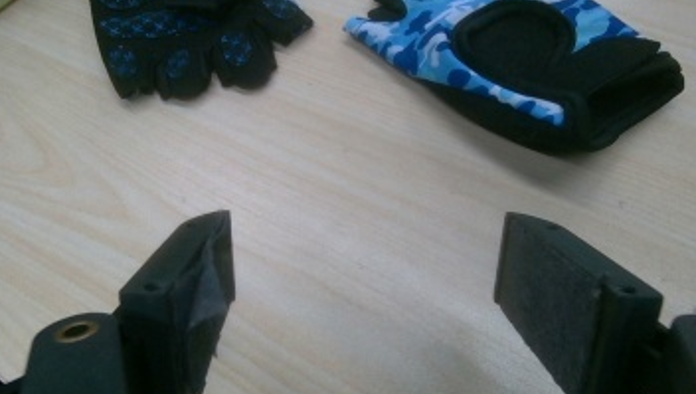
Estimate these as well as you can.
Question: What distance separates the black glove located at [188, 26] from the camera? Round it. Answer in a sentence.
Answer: Its depth is about 19 centimetres.

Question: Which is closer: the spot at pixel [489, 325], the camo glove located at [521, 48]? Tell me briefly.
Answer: The spot at pixel [489, 325].

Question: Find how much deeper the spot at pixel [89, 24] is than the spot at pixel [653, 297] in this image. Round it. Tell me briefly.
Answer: About 14 centimetres further away.

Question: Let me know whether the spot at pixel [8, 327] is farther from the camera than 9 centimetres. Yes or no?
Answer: Yes.

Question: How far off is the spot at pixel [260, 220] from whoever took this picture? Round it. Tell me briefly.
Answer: Roughly 15 centimetres from the viewpoint.

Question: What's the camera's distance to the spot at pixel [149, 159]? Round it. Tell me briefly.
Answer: Estimated at 16 centimetres.

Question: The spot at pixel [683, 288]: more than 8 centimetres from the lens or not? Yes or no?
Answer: Yes.

